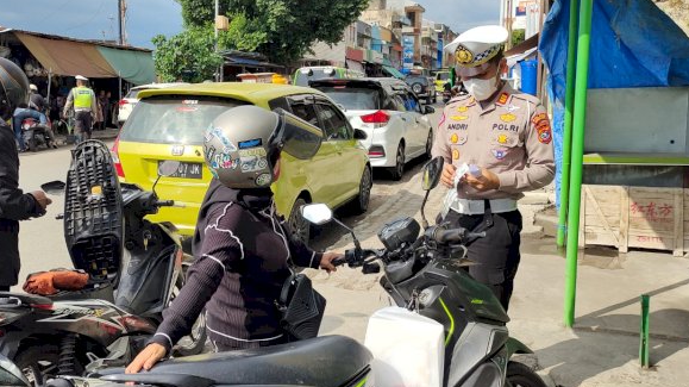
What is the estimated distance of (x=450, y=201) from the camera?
11.6 feet

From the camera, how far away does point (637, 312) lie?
4.93 meters

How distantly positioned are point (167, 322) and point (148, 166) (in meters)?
4.05

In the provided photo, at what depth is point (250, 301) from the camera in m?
2.30

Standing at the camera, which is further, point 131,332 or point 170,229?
point 170,229

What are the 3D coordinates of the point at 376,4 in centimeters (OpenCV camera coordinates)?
(388, -2305, 7721)

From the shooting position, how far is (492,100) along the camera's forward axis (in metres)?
3.45

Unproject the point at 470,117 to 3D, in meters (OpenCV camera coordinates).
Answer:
(0.69, -0.42, 3.52)

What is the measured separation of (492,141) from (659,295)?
9.22 feet

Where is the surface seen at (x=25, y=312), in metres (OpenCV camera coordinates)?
(-1.42, 0.53, 2.73)

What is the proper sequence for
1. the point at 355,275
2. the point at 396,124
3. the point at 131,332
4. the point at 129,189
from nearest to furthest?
the point at 131,332 → the point at 129,189 → the point at 355,275 → the point at 396,124

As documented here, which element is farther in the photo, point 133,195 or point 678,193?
point 678,193

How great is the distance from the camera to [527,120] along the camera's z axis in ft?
11.0

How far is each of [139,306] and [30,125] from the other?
45.5ft

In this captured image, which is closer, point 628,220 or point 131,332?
point 131,332

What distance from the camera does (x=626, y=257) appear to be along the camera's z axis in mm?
6418

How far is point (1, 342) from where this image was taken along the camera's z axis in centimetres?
272

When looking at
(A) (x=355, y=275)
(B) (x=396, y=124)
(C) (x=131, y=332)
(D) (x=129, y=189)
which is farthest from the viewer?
(B) (x=396, y=124)

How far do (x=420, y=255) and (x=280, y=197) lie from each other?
140 inches

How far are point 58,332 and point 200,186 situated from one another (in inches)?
106

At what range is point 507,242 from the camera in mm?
3356

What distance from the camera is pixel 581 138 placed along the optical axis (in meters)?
4.53

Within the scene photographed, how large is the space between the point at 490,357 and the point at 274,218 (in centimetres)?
96
